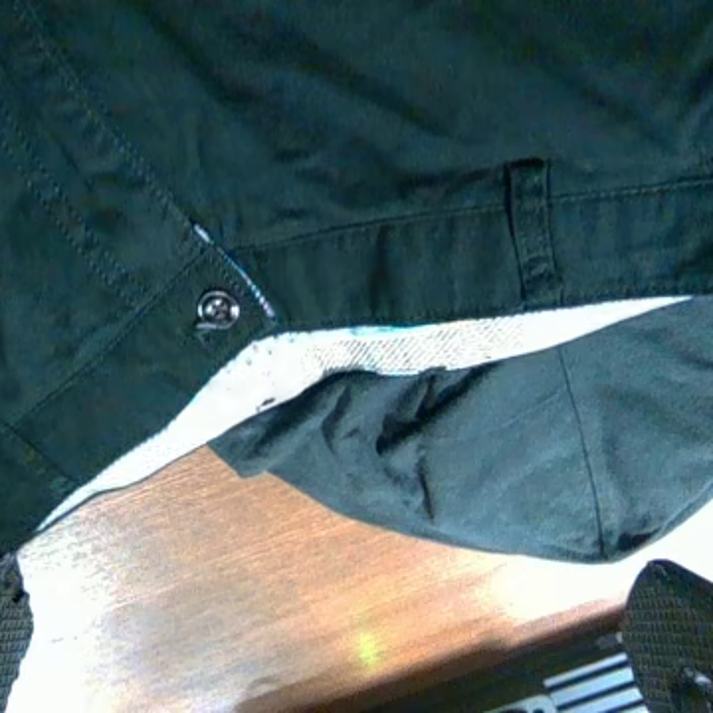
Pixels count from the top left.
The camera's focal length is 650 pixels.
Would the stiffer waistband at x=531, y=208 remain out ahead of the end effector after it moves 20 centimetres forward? No
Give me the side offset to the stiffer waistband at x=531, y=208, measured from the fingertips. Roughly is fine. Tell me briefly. 7 centimetres to the right or so.
